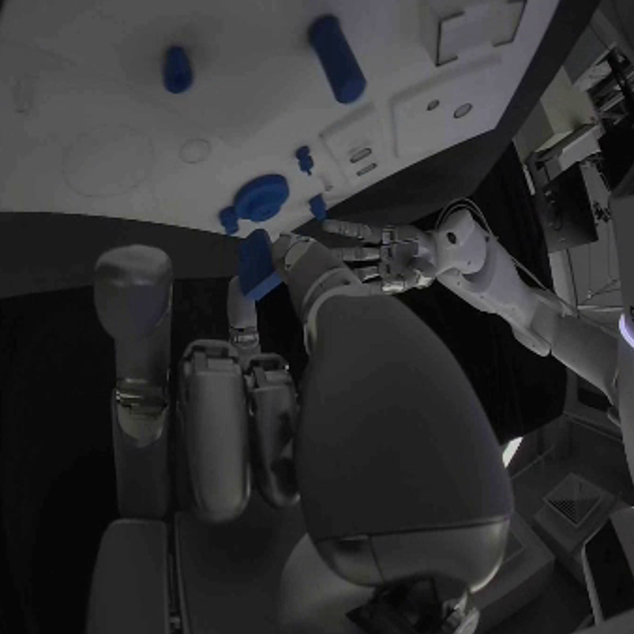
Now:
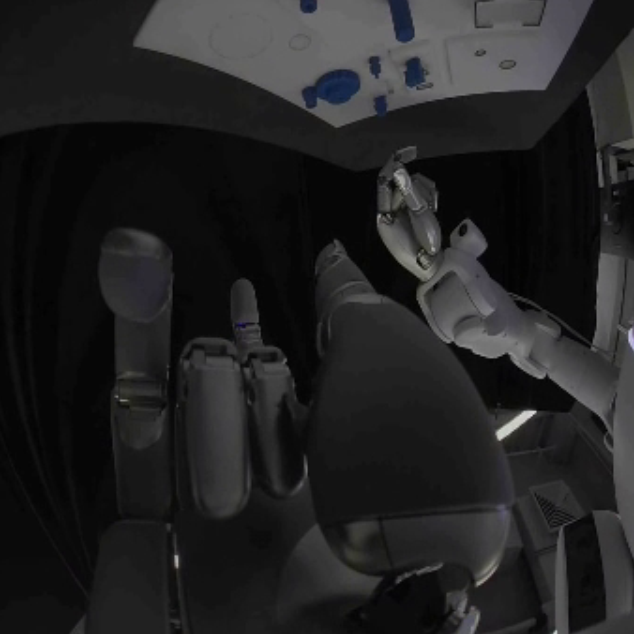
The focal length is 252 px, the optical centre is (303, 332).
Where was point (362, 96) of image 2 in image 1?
[294, 202]
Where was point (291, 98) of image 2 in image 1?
[206, 226]
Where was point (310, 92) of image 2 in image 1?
[228, 215]
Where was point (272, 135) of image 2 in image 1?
[198, 271]
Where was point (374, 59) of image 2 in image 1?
[302, 151]
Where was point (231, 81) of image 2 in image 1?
[122, 224]
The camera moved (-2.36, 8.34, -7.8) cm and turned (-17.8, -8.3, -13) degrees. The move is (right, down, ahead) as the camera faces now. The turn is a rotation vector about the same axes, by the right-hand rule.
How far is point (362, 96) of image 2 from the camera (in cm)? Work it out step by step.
Match in image 1: (294, 202)
Lens distortion: too large to triangulate
Depth ≈ 32.6 cm
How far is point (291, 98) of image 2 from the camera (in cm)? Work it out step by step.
Match in image 1: (206, 226)
Lens distortion: too large to triangulate
Depth ≈ 31.4 cm
